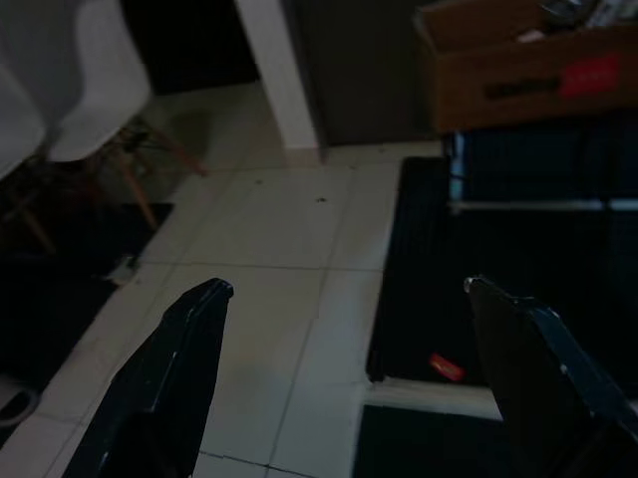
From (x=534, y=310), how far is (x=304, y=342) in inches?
41.59

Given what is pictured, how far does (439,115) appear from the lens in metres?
0.883

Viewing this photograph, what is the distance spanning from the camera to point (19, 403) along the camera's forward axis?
1123mm

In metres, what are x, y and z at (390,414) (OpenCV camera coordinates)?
(0.149, 0.392, 0.897)

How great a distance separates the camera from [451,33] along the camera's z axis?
104.1cm

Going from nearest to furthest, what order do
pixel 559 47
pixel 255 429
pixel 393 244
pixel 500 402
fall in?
pixel 500 402, pixel 559 47, pixel 255 429, pixel 393 244

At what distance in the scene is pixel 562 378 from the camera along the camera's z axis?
0.070 meters

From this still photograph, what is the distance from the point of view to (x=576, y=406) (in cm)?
6.6

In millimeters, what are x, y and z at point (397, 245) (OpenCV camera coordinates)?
(228, 25, 1252)

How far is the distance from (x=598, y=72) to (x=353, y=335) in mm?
797

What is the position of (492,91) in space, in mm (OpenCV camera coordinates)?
(353, -303, 843)

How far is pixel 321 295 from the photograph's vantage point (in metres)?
1.206

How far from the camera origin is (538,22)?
1014 mm

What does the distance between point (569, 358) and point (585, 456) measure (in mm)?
16

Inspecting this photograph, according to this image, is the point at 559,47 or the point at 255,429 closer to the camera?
the point at 559,47

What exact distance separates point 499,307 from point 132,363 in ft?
0.253

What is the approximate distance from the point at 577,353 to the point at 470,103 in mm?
889

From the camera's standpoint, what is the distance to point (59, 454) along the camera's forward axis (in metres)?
1.013

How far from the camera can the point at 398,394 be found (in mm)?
923

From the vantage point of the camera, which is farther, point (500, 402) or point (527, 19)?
point (527, 19)

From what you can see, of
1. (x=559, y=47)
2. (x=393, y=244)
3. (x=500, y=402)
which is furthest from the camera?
(x=393, y=244)

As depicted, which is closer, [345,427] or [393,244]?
[345,427]

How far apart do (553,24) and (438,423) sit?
0.893 meters
